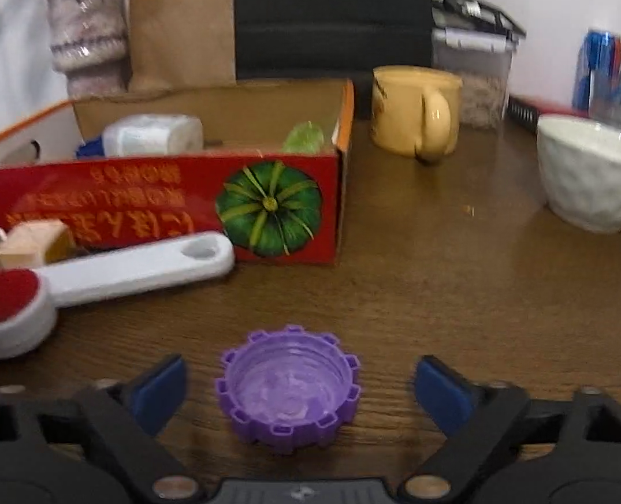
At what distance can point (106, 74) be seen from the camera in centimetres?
59.4

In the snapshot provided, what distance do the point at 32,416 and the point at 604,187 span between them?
33.5 cm

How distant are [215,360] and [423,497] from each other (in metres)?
0.148

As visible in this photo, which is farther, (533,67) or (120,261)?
(533,67)

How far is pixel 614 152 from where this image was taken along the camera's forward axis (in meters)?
0.310

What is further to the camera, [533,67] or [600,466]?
[533,67]

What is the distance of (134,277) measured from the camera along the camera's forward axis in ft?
0.693

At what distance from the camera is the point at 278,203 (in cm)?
22.9

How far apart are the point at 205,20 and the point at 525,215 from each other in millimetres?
492

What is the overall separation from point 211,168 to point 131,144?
19.4cm

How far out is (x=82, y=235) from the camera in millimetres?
256

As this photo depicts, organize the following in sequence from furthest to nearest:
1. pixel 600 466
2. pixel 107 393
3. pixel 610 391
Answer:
pixel 610 391 → pixel 107 393 → pixel 600 466

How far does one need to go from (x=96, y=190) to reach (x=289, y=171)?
0.119 meters

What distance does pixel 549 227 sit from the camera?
291 millimetres

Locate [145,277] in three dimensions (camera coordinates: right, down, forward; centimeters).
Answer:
(-8.6, 1.3, 21.3)

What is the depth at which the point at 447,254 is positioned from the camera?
0.262 meters

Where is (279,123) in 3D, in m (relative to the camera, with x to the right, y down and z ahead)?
(-0.032, -0.132, 0.427)

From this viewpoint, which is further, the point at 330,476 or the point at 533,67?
the point at 533,67

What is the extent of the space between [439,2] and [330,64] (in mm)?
164

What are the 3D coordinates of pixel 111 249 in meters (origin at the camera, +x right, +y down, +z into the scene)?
(-0.130, -0.002, 0.260)

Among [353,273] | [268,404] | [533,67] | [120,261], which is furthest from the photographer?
[533,67]

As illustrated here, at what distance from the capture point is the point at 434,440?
15.0 cm

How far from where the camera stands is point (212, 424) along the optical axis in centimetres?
15.8
